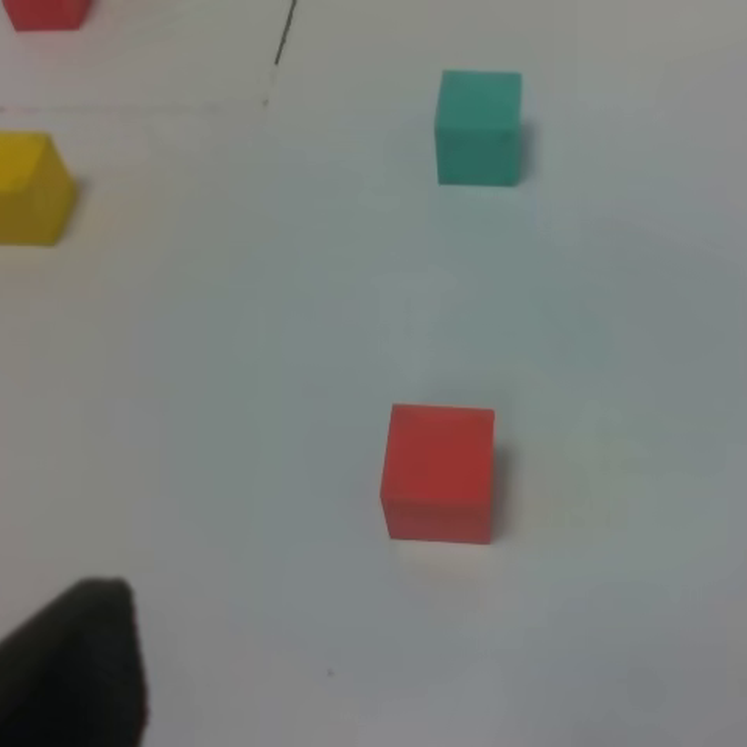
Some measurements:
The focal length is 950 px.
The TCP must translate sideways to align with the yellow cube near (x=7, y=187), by 190 millimetres to the left.
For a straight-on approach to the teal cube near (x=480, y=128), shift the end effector 32 millimetres to the right and 7 millimetres up.
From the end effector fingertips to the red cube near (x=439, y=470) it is 234 millimetres.
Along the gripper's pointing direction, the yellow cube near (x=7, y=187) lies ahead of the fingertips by 354 millimetres.
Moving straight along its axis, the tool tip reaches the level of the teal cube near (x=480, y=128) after 369 millimetres.
